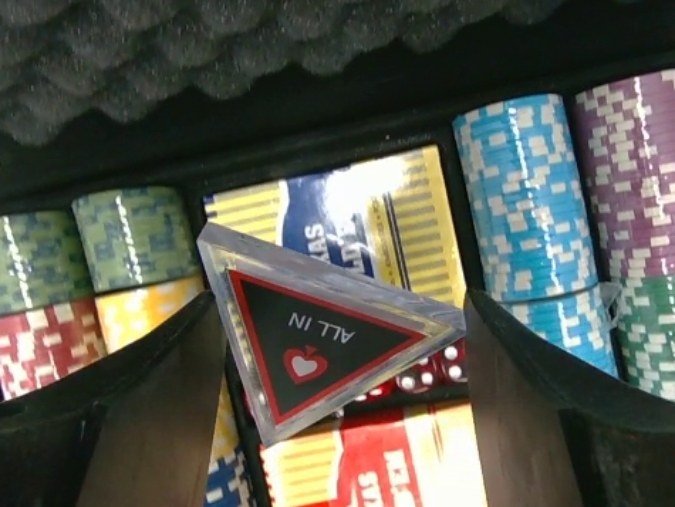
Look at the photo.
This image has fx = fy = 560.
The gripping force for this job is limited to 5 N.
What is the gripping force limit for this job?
5 N
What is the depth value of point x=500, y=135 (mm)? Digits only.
183
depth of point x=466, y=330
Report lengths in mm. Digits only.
143
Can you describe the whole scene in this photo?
A gripper is over a black case with grey foam along its top edge, and a clear triangular piece with a black and red face is between its fingers. The case holds wrapped stacks of poker chips in several colours, boxes of playing cards and some red dice.
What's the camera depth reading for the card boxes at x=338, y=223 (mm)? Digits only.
209
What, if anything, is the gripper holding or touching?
It appears to be holding a clear triangular piece marked "ALL IN".
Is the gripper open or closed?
It is partly open, with its two fingers apart on either side of a triangular piece.
